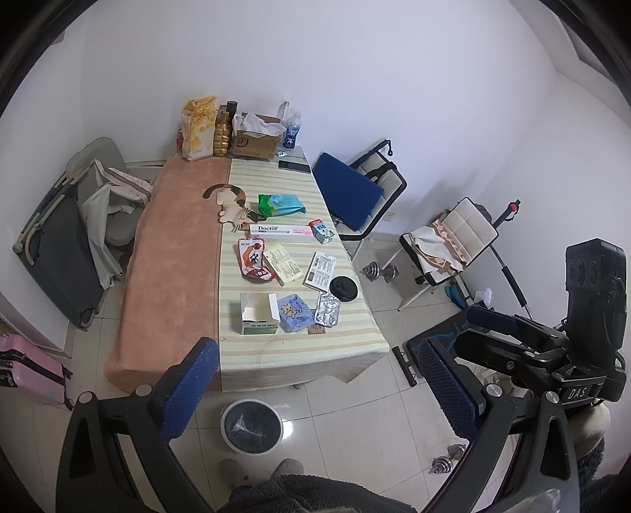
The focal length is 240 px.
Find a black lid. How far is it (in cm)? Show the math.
Location: (343, 288)
Opposite edges: (332, 279), (355, 298)
Size in the image = sqrt((355 - 332)^2 + (298 - 279)^2) = 30 px
Real size ≈ 9.1 cm
Distance from the camera = focal length * real size / size in the image = 240 * 9.1 / 30 = 72.8 cm
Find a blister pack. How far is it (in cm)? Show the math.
Location: (328, 310)
Opposite edges: (316, 307), (339, 311)
Size in the image = sqrt((339 - 316)^2 + (311 - 307)^2) = 23 px
Real size ≈ 6.8 cm
Distance from the camera = focal length * real size / size in the image = 240 * 6.8 / 23 = 71.0 cm
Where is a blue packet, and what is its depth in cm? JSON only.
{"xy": [294, 312], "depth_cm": 61.2}
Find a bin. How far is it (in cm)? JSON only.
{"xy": [251, 426], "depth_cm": 93.4}
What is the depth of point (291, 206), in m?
0.854
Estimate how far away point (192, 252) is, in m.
0.646
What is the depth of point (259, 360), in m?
0.531
